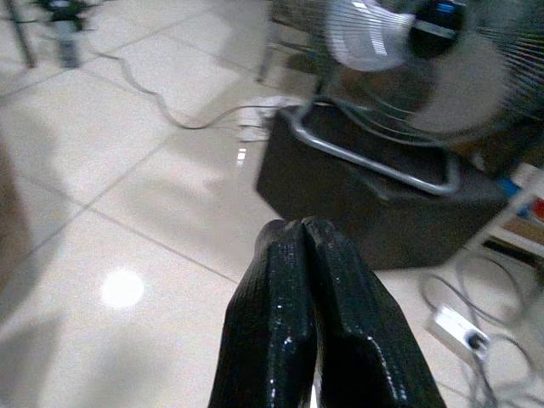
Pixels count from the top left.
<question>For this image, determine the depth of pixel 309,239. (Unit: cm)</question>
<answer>8.0</answer>
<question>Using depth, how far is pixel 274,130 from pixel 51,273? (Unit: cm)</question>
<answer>65.4</answer>
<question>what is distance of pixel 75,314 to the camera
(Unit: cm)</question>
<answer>78.1</answer>
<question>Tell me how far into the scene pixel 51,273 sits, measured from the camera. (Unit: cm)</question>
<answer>82.9</answer>
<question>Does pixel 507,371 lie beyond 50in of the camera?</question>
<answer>no</answer>
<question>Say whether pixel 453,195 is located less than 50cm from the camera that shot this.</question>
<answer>no</answer>
